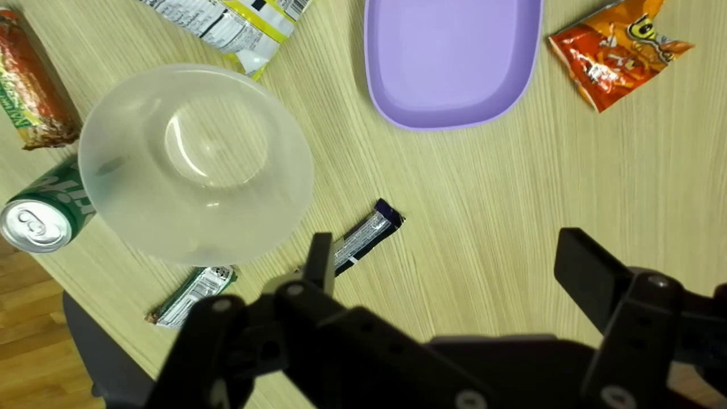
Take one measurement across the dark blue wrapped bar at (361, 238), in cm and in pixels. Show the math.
True size: about 3.7 cm
Edges: (352, 229), (372, 249)
Apparent size = sqrt((372 - 352)^2 + (249 - 229)^2) = 28 px
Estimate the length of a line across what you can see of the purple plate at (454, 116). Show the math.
True size: about 18.3 cm
Edges: (365, 65), (534, 65)
Apparent size = 534 - 365 = 169 px
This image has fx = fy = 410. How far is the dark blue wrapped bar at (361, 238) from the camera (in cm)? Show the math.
Depth = focal length * true size / apparent size = 410 * 3.7 / 28 = 54.2 cm
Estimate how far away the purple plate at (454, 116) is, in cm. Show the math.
Depth = focal length * true size / apparent size = 410 * 18.3 / 169 = 44.4 cm
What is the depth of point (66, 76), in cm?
39.8
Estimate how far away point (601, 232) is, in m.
0.61
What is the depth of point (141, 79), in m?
0.37
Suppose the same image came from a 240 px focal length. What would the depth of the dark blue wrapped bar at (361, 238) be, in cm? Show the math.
Depth = focal length * true size / apparent size = 240 * 3.7 / 28 = 31.7 cm
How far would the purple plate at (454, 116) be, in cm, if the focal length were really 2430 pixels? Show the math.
Depth = focal length * true size / apparent size = 2430 * 18.3 / 169 = 263.1 cm
